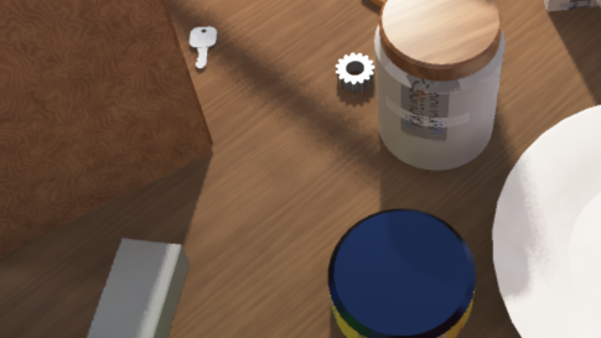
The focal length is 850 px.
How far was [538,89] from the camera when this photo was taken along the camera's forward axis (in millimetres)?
581

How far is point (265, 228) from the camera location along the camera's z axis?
546 millimetres

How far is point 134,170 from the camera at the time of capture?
21.81 inches

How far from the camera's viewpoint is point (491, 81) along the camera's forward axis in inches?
19.14

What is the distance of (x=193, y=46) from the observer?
2.058 ft

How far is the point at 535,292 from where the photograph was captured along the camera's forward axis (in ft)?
1.600

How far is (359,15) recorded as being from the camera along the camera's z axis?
0.633 meters

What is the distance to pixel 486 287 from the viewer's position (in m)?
0.508
